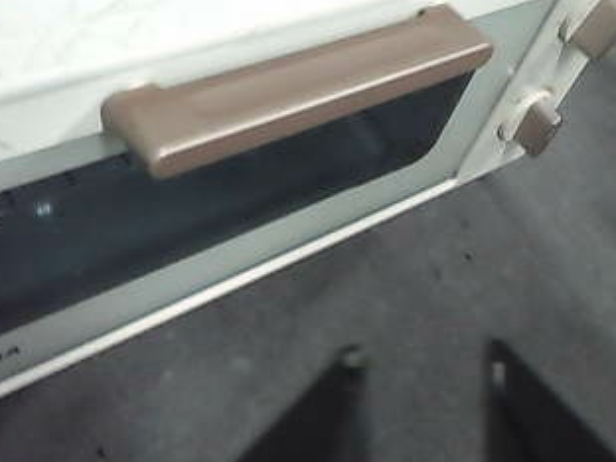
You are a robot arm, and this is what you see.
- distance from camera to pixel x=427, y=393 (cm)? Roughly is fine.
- About 45 centimetres.
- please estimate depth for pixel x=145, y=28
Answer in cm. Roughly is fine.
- About 26 centimetres.
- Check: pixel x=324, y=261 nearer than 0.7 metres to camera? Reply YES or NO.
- YES.
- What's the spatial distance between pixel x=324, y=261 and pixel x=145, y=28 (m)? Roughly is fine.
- About 0.24 metres.
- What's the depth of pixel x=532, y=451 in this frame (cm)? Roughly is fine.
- About 9 centimetres.
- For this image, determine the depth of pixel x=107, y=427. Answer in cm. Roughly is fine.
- About 40 centimetres.
